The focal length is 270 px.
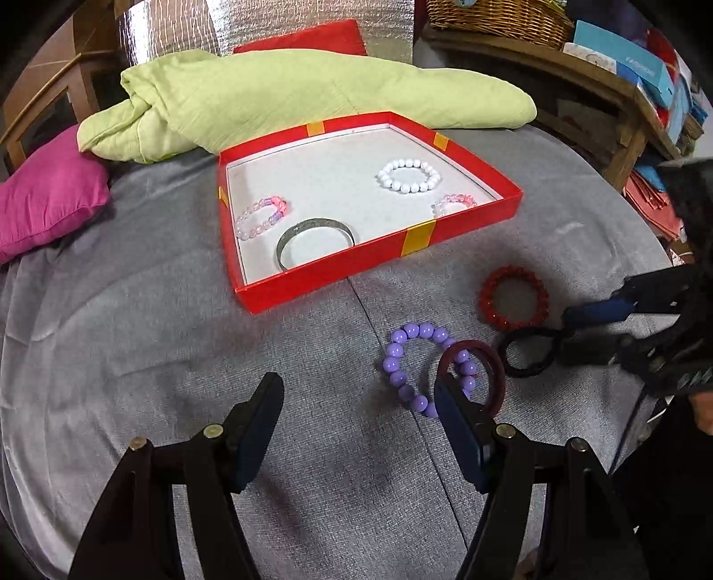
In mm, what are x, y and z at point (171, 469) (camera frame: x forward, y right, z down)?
(58, -57, 50)

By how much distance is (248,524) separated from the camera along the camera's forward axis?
0.346ft

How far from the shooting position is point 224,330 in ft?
0.569

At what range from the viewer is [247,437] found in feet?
0.244

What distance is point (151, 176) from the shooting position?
1.067 feet

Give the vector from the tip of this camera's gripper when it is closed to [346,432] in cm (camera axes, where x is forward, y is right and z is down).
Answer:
(0.6, -0.5, 3.4)

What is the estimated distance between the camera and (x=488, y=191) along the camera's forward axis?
0.251 metres

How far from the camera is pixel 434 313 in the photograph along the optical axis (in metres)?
0.175

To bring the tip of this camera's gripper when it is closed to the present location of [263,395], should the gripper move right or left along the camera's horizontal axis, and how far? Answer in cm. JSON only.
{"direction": "left", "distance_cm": 3.5}

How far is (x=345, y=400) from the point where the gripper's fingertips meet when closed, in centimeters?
2.5

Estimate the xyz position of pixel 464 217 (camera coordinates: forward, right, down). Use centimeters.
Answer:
(20.1, 8.8, -7.1)

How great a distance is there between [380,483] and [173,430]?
12.9 cm

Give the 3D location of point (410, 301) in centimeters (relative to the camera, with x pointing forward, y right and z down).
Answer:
(18.2, 3.6, -0.3)

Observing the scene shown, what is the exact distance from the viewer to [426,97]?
0.344 meters

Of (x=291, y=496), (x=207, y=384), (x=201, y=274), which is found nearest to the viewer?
(x=291, y=496)

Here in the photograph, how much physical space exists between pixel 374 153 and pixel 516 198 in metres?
0.181

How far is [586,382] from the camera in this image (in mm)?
141

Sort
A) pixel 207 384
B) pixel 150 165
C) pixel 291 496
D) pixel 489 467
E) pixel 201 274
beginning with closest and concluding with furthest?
pixel 489 467, pixel 291 496, pixel 207 384, pixel 201 274, pixel 150 165

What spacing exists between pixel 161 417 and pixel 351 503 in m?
0.130

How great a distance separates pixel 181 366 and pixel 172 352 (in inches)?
0.68

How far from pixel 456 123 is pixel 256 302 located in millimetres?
444

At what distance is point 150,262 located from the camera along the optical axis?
22.1cm

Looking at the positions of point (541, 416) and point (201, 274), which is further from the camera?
point (201, 274)

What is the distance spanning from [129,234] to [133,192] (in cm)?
13.5

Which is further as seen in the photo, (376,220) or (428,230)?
(376,220)

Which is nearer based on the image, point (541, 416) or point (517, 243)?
point (541, 416)

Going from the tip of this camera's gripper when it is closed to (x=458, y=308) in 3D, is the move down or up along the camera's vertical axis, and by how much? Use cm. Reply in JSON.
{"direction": "up", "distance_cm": 3.3}
